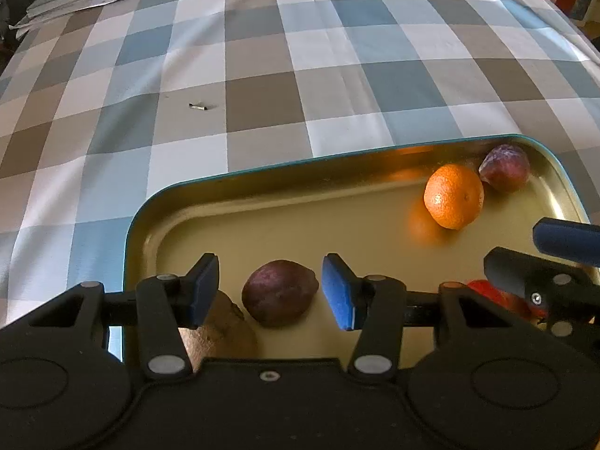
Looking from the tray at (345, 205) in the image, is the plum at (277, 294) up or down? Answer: down
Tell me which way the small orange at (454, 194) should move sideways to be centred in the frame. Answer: left
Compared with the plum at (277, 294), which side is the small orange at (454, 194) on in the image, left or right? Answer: right
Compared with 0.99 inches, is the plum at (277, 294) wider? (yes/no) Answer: yes
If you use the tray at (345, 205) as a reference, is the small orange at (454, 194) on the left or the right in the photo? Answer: right
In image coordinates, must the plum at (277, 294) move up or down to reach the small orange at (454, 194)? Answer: up
